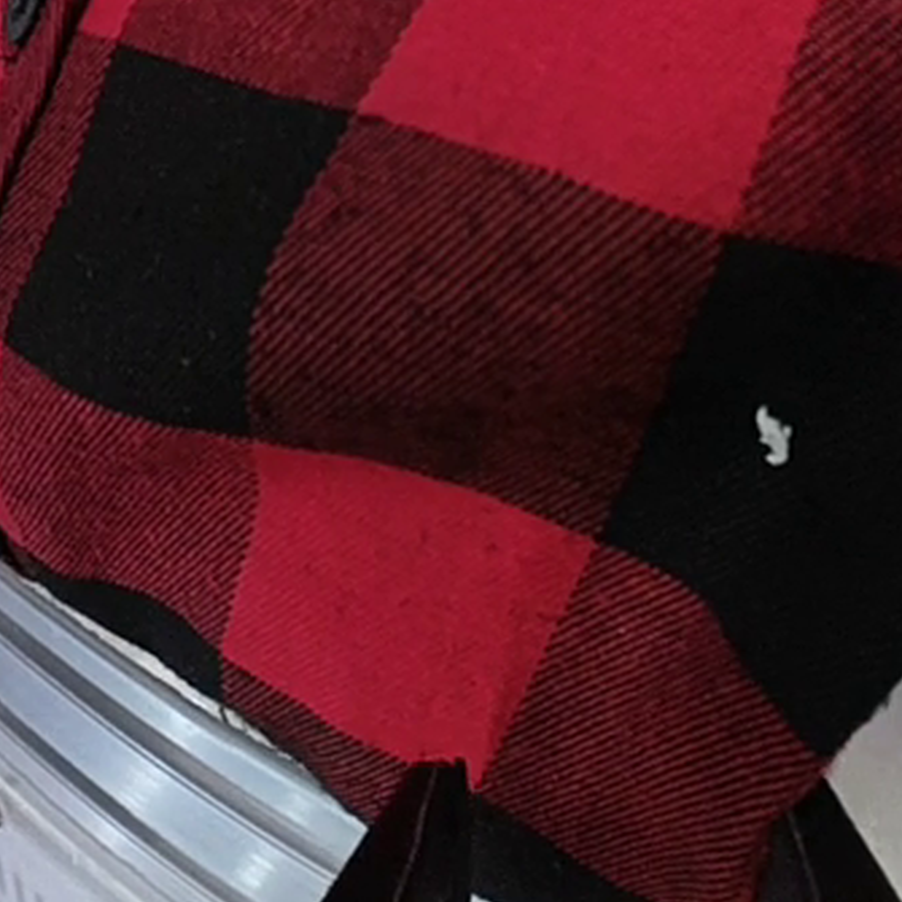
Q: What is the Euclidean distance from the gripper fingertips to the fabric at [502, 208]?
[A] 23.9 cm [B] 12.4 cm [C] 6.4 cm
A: C
